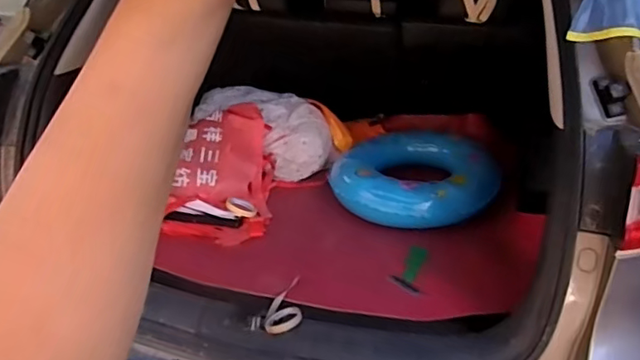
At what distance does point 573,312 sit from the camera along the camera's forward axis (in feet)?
3.192

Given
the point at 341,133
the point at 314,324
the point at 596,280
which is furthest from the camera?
the point at 341,133

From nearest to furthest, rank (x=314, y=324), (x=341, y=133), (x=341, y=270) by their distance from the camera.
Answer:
(x=314, y=324)
(x=341, y=270)
(x=341, y=133)

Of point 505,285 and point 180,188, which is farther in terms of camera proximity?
point 180,188

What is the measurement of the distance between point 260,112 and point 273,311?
0.703 meters

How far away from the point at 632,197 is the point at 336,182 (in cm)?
83.4

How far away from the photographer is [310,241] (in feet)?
4.802

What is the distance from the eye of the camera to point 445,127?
1752 mm

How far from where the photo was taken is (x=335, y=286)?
1.302 meters

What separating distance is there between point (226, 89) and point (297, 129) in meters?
0.327

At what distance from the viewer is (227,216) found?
59.34 inches

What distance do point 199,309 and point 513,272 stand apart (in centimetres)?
68.8

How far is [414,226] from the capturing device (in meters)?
1.452

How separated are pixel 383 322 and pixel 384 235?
0.292 meters

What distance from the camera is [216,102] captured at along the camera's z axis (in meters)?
1.796

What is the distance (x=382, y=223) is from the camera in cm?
148.1

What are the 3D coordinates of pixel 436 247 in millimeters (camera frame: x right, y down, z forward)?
(290, 166, 1371)

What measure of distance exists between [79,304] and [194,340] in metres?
0.989

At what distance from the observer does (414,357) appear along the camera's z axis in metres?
1.037

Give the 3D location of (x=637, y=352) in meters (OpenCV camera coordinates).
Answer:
(0.547, 0.297, 0.951)

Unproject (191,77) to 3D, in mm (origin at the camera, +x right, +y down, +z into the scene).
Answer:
(-52, -42, 222)

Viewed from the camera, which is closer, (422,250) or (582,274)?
(582,274)

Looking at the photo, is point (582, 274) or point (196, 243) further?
point (196, 243)
